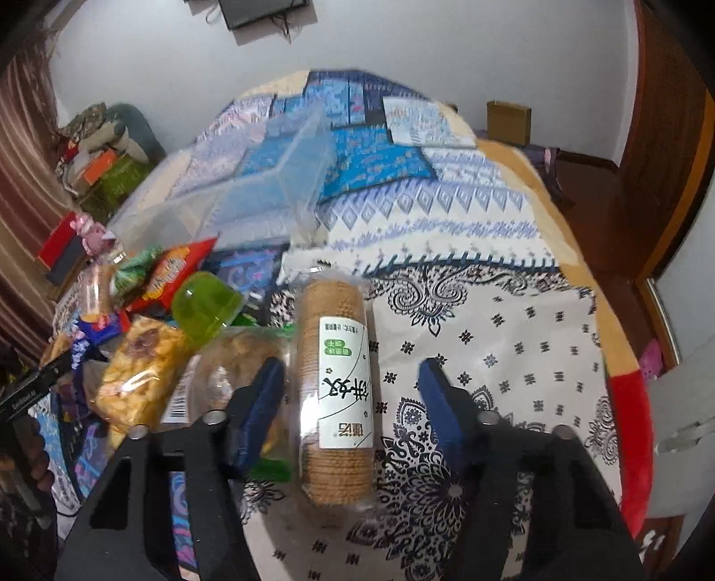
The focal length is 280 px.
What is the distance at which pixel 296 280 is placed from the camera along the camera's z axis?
20.0 cm

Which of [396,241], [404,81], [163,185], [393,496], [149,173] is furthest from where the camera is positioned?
[149,173]

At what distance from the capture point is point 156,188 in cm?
44.2

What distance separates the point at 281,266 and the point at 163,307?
10.4cm

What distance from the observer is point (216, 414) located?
0.07 m

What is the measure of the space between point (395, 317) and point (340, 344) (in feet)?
0.14

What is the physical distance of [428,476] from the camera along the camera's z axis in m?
0.11

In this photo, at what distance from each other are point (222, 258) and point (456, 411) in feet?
0.76

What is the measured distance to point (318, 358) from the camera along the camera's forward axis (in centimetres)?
12.0

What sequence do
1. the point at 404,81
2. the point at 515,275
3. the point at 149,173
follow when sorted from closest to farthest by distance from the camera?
the point at 515,275 → the point at 404,81 → the point at 149,173

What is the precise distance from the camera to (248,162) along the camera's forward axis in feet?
1.19

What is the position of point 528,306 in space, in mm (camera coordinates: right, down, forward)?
(103, 5, 135)

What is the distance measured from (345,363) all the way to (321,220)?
166 millimetres

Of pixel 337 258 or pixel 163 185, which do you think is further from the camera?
pixel 163 185

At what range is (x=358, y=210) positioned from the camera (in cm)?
24.2

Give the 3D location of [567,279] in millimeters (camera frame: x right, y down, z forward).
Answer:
(166, -13, 162)

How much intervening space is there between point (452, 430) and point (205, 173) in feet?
1.62

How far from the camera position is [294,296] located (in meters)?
0.19

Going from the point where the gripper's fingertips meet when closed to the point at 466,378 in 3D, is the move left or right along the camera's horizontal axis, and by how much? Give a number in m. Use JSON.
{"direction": "right", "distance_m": 0.059}

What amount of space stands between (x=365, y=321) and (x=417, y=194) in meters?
0.14

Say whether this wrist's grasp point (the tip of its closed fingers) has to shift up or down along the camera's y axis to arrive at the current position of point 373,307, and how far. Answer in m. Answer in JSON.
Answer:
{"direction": "up", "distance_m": 0.030}

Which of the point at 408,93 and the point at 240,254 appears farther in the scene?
the point at 408,93

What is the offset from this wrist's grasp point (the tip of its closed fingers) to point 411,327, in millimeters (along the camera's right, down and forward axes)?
(32, -20, 17)

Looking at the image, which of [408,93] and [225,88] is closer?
[408,93]

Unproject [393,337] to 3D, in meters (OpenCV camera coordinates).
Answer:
(0.024, 0.022, 0.147)

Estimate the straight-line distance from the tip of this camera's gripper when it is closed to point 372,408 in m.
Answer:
0.02

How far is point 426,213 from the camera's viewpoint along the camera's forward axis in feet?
0.72
